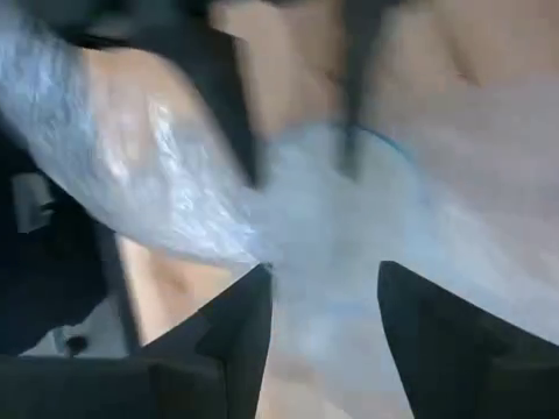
Input: Which is closer to the camera if you compare the surface at <266, 104> and the surface at <497, 54>?
Output: The surface at <497, 54>.
Input: Tell me the distance between the camera and the surface at <386, 286>.
Output: 9.7cm.
Input: Next: the surface at <127, 376> or the surface at <267, 254>, which is closer to the camera?
Output: The surface at <127, 376>.
Input: Range to the surface at <257, 91>?
Output: 28.5cm.
Input: What's the depth to the surface at <292, 175>?
Output: 27.4cm.
